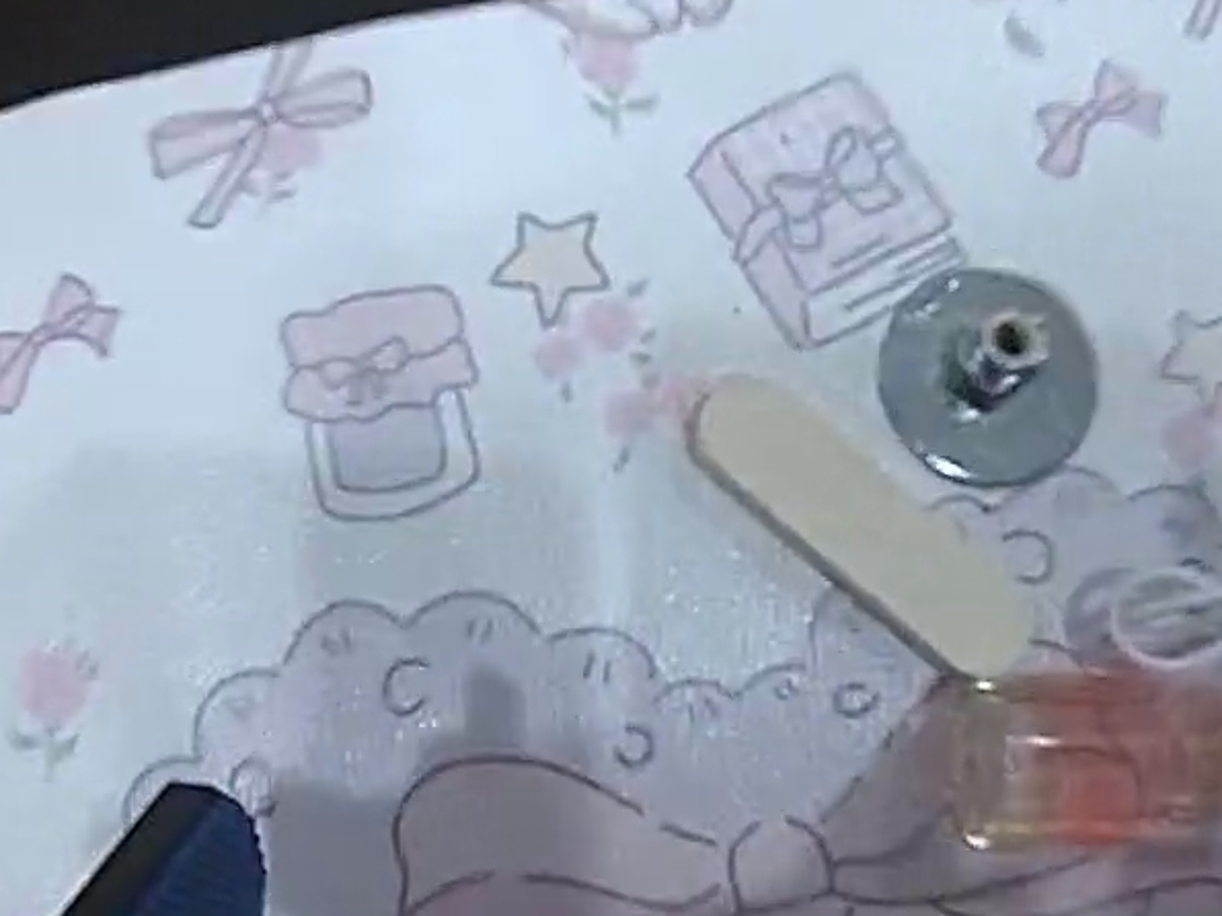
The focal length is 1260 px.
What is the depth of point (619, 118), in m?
0.213
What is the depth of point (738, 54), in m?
0.218
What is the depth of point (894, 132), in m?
0.220
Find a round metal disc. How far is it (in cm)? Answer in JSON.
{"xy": [964, 323], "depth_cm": 21.4}
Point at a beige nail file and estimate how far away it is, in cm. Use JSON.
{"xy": [769, 444], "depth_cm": 19.8}
